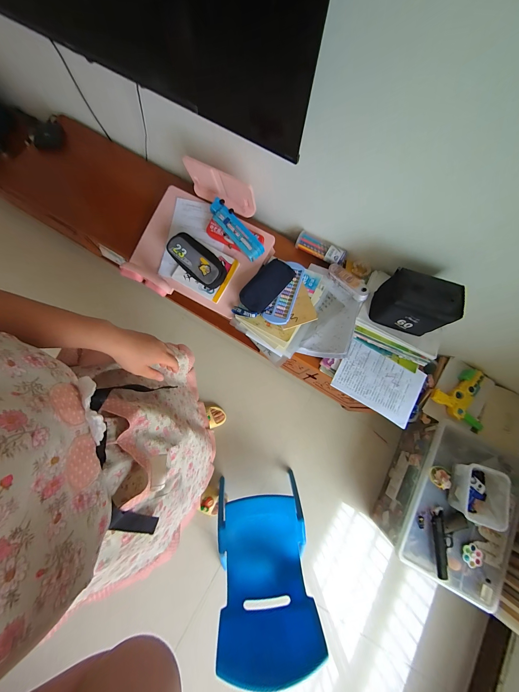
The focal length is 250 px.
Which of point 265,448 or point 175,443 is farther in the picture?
point 265,448

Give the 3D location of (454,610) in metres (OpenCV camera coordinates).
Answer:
(1.020, 1.385, 1.292)

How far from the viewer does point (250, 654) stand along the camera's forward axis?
0.659 meters

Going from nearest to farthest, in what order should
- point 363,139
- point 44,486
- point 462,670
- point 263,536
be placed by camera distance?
point 44,486 < point 363,139 < point 263,536 < point 462,670

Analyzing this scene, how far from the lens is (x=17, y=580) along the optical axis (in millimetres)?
168

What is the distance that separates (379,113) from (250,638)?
1.551 metres

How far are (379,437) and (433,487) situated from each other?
0.981 ft

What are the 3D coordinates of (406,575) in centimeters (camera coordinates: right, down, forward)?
(101.3, 158.9, 170.6)

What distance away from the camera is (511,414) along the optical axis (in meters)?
1.053

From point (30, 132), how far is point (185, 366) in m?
1.322

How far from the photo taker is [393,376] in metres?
0.853

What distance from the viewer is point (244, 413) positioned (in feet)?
4.506

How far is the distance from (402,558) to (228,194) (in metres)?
1.438

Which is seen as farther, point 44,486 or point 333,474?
point 333,474

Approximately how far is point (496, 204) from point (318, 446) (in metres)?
1.282

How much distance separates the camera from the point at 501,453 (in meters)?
0.994

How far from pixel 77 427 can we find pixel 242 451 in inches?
44.55

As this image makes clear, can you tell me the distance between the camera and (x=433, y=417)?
1.061m

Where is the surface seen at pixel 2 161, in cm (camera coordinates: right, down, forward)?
(-118.6, -85.1, 113.9)

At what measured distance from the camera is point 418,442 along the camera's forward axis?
3.613 feet

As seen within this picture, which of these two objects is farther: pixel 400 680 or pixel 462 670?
pixel 400 680

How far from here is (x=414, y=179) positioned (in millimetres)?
834

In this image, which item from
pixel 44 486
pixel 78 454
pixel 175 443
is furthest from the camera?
pixel 175 443
